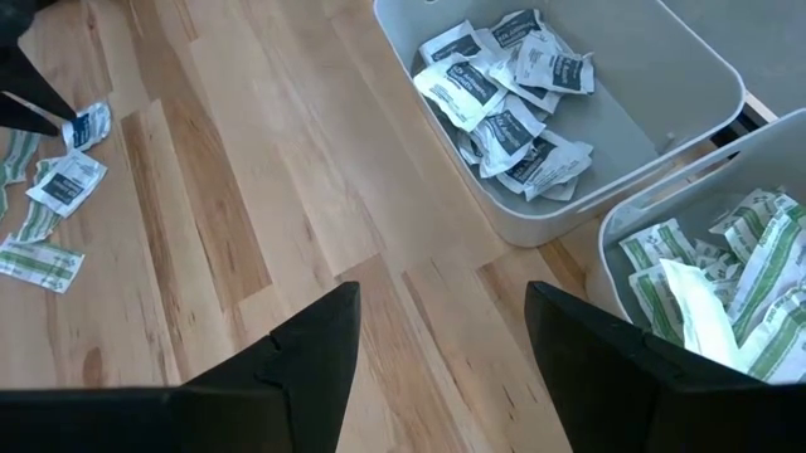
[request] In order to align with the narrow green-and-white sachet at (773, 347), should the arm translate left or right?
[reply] Right
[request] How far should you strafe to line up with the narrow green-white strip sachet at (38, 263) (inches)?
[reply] Left by 13.1 in
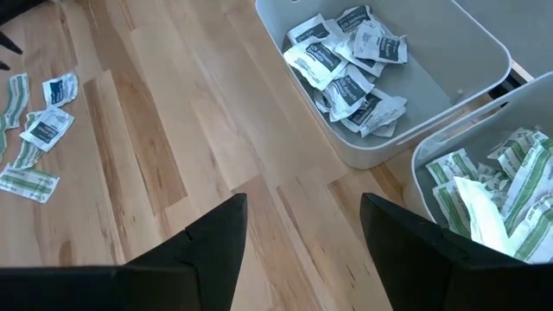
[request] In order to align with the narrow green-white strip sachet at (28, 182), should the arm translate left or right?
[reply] Left
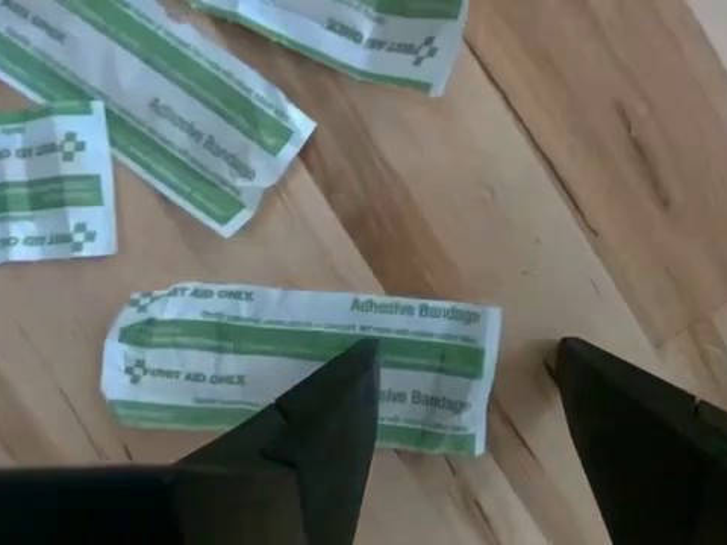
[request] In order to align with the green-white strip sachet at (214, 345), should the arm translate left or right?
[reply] Left
